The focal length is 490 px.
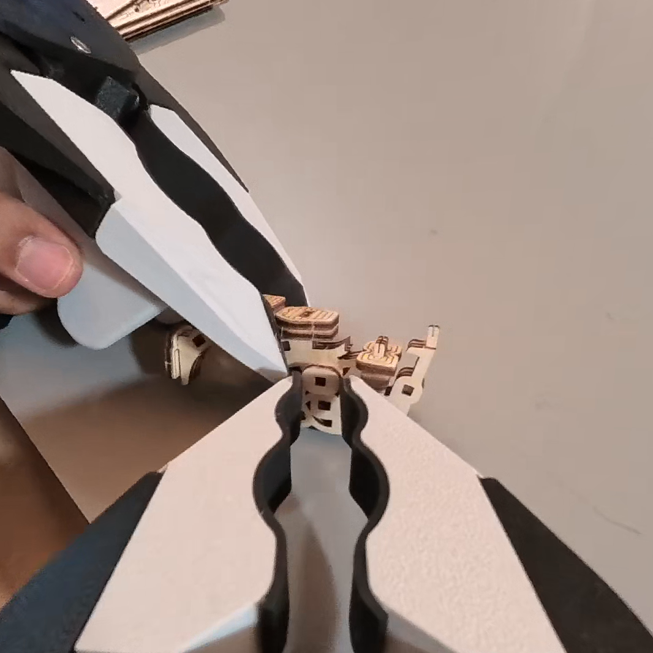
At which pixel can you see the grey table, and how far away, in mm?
(563, 217), 219 mm

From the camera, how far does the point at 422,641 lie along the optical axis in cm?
5.9

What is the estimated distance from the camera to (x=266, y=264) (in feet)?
0.57

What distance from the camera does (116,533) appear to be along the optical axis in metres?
0.08

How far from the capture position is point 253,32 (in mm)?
323

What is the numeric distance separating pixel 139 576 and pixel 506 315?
163mm

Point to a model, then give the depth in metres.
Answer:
(375, 357), 0.151 metres

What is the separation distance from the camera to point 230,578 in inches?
2.66

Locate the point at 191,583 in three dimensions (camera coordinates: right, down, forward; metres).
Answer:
(-0.020, 0.038, 0.066)

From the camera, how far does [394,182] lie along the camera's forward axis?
0.24 meters

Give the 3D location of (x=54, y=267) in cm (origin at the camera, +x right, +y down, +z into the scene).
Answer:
(-8.0, -1.5, 15.0)

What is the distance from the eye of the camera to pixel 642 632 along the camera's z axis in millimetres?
60

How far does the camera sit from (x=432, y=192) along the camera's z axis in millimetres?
235
